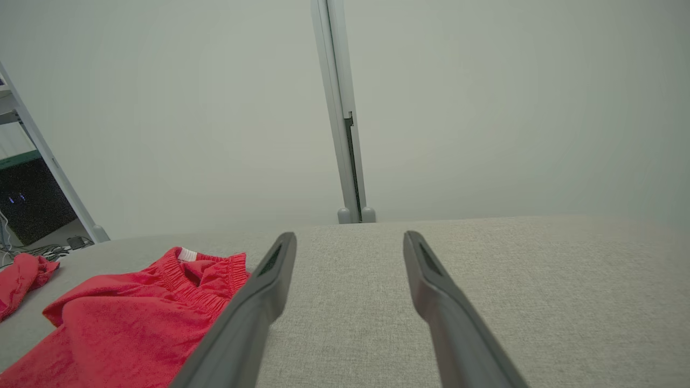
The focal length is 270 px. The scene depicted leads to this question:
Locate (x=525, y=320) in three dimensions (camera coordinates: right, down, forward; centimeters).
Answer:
(15.4, 10.9, 22.2)

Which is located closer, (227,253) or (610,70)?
(227,253)

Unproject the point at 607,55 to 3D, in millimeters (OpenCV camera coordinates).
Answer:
(534, -280, 510)

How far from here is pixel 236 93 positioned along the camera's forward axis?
0.669 meters

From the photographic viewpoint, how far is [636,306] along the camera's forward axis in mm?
217

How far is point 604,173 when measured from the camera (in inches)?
23.95

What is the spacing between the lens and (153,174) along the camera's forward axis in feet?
2.671

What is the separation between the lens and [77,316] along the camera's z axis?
0.186 metres

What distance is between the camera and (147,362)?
18.3 cm

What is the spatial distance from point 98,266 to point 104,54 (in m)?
0.592

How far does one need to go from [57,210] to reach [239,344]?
234.5cm

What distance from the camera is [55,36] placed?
0.663 metres

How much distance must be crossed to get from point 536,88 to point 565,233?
14.97 inches

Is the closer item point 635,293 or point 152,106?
point 635,293

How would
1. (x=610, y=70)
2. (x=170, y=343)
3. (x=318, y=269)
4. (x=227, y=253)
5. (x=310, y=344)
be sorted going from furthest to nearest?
(x=610, y=70), (x=227, y=253), (x=318, y=269), (x=310, y=344), (x=170, y=343)

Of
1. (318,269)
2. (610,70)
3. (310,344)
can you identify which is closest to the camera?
(310,344)

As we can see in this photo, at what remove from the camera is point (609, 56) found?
1.675 feet

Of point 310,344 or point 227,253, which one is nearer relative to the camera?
point 310,344

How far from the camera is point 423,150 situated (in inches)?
26.00

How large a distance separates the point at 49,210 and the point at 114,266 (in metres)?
1.808

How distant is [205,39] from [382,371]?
752 millimetres

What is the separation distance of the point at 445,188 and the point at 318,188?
0.344m

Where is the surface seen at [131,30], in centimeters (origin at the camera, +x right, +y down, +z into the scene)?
(-53.2, -40.6, 63.5)
